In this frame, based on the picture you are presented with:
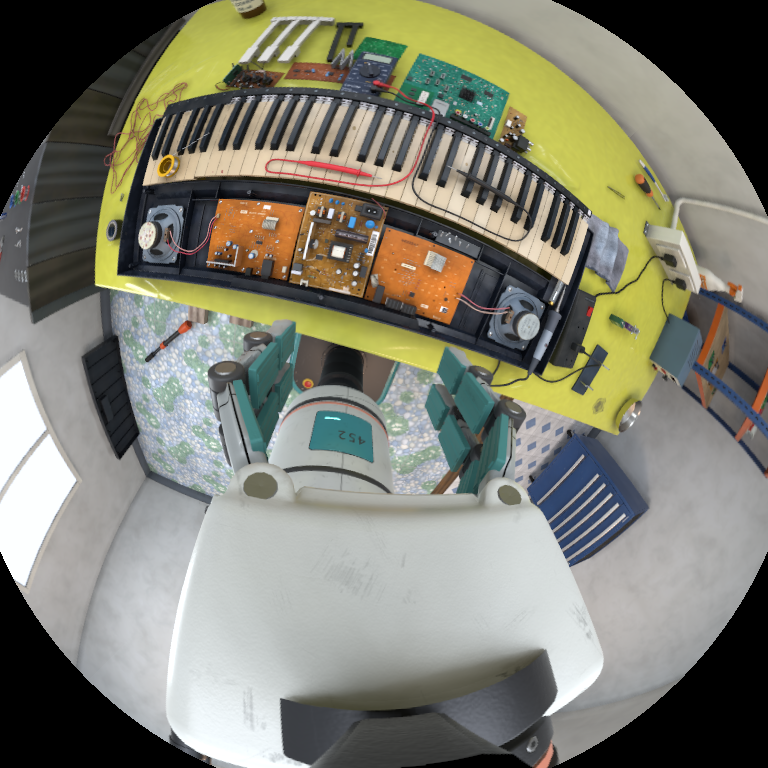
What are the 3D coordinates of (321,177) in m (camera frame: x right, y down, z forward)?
(-0.088, -0.291, 0.265)

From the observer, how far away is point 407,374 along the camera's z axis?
1.341 m

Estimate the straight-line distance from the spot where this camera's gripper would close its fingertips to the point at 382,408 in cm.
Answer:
130.4

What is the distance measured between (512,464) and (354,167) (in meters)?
0.390

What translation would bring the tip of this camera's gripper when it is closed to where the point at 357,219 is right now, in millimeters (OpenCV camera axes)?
(-30, -246, 179)

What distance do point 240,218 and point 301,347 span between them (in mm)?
717

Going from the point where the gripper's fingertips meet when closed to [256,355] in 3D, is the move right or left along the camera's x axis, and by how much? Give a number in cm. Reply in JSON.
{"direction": "left", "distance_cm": 4.3}

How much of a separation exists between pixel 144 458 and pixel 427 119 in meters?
2.960

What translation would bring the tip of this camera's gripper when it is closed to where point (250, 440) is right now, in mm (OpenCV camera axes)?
(-24, 19, -91)

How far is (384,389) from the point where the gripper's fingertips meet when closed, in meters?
0.995

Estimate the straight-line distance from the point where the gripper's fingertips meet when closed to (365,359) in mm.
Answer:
911

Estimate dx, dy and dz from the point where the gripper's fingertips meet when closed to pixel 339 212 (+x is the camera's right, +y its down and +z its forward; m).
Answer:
(-0.056, -0.251, 0.163)

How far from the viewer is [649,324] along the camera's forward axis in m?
0.478

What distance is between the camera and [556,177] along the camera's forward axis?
0.983 ft

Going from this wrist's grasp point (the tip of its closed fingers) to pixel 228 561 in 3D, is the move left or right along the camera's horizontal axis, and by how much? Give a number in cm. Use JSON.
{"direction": "left", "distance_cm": 1.6}

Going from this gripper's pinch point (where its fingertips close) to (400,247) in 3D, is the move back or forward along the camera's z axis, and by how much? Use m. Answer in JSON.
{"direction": "forward", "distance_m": 0.217}

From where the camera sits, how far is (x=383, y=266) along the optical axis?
0.380 metres

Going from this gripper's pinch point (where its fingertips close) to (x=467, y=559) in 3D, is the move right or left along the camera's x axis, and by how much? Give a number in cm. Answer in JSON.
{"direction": "right", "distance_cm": 2.7}

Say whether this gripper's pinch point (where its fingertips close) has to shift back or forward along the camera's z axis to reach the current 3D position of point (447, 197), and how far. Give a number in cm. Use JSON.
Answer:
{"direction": "forward", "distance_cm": 14.3}

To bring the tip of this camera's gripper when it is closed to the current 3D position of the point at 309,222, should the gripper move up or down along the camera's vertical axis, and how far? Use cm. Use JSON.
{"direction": "up", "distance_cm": 24.4}
